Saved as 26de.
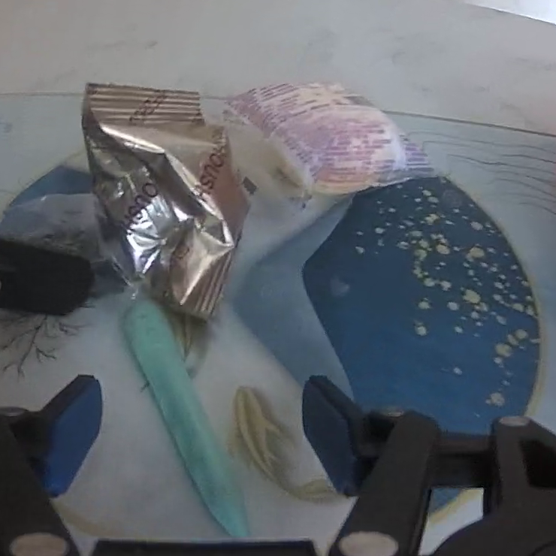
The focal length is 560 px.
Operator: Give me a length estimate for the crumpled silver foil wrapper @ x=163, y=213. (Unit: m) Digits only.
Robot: 0.094
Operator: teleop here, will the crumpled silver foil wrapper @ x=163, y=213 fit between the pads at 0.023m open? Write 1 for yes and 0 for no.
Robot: 0
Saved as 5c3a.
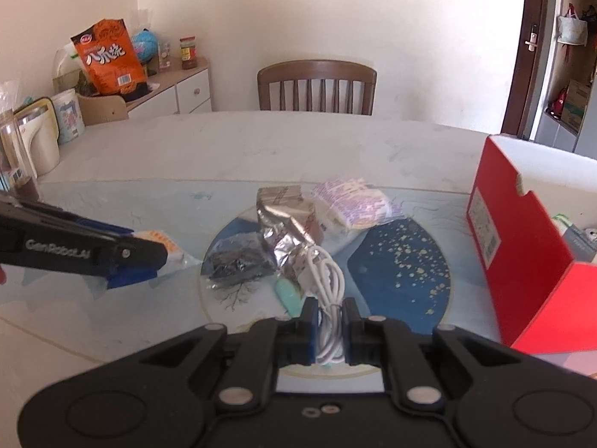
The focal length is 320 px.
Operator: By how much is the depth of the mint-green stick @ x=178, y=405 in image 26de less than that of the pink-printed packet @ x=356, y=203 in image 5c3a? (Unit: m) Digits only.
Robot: 0.148
